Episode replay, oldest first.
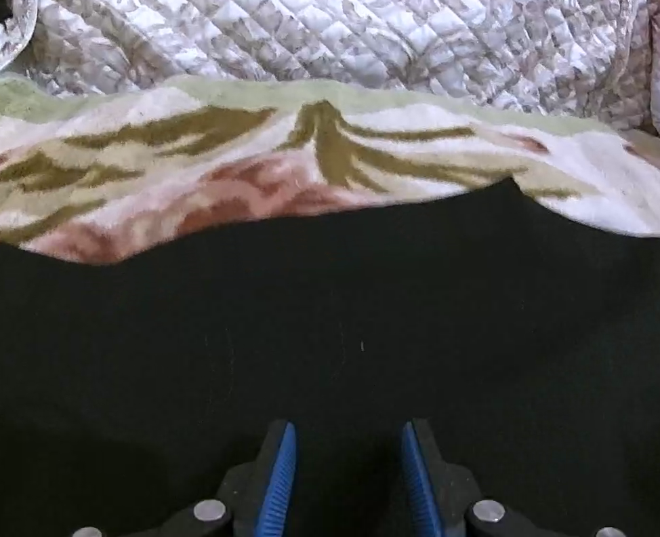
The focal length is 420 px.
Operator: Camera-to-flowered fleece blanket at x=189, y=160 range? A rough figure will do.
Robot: 30 cm
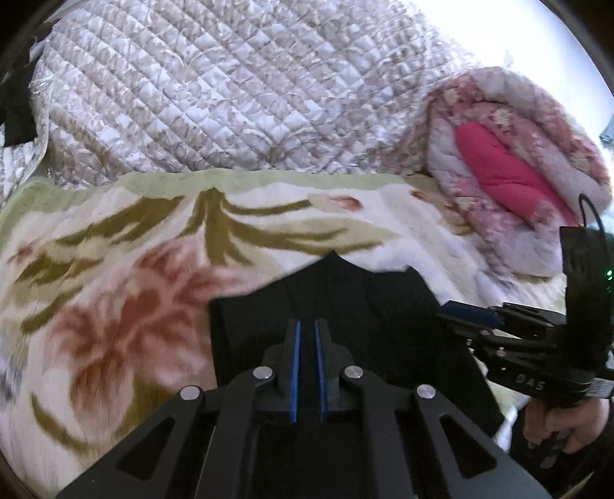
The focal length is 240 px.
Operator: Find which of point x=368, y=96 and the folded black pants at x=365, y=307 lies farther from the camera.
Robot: Point x=368, y=96
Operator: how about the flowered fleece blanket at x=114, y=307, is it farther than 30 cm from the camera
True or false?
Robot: False
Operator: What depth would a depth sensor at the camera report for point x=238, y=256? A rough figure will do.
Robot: 25 cm
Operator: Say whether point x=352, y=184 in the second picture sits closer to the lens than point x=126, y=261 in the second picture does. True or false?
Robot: False
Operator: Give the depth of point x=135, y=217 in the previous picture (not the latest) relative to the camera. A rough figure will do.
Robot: 25 cm
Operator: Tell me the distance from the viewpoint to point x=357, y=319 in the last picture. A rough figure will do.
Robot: 18 cm
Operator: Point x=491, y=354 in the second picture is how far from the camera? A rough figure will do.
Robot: 10 cm
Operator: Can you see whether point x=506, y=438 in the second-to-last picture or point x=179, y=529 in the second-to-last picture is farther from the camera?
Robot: Point x=506, y=438 in the second-to-last picture
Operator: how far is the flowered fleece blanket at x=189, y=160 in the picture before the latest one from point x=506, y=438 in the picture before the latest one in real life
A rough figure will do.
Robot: 28 cm
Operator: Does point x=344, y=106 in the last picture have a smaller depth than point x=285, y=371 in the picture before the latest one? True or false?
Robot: False
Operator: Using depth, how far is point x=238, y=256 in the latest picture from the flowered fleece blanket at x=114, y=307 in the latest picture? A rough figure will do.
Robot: 14 cm
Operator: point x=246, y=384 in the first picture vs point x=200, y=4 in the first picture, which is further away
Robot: Point x=200, y=4 in the first picture
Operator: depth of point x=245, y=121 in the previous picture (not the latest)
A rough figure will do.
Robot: 35 cm
